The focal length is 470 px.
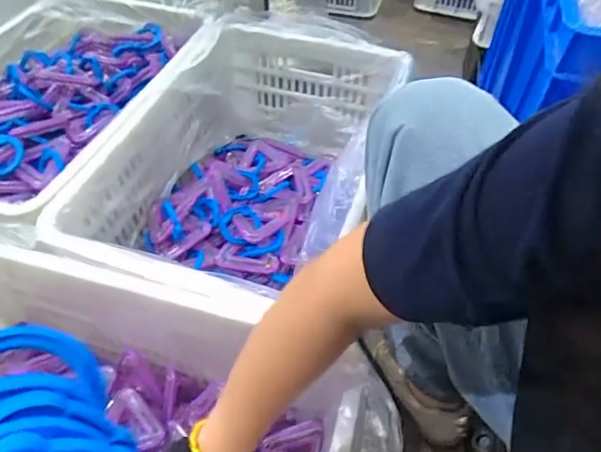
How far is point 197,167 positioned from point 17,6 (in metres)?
0.435

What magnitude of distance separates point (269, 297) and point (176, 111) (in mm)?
422

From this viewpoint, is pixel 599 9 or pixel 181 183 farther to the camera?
pixel 181 183

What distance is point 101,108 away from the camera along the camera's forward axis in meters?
0.767

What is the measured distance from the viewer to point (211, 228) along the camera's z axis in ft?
2.414

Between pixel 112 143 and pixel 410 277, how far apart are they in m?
0.489

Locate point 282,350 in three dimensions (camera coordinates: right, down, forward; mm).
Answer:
(-14, 96, 366)

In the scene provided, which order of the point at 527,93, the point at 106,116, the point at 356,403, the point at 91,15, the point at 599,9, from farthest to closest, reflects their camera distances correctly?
1. the point at 91,15
2. the point at 106,116
3. the point at 527,93
4. the point at 599,9
5. the point at 356,403

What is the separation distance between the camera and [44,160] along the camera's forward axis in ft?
2.285

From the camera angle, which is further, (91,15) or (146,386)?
(91,15)

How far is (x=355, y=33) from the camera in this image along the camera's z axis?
83.3 centimetres

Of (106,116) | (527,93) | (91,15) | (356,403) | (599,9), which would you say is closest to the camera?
(356,403)

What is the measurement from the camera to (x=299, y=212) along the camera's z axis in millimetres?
791

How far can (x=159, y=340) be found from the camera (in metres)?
0.586

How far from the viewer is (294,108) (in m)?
0.937

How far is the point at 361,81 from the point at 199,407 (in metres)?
0.597

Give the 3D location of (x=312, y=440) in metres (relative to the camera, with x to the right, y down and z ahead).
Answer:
(0.015, 0.269, 0.595)

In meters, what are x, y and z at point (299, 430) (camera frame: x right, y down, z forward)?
(-0.002, 0.259, 0.602)

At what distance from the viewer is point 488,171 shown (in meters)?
0.255

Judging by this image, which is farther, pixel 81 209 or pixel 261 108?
pixel 261 108

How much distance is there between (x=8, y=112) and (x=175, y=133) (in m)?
0.267

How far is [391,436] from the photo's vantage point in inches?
15.77

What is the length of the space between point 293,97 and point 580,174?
76.3cm
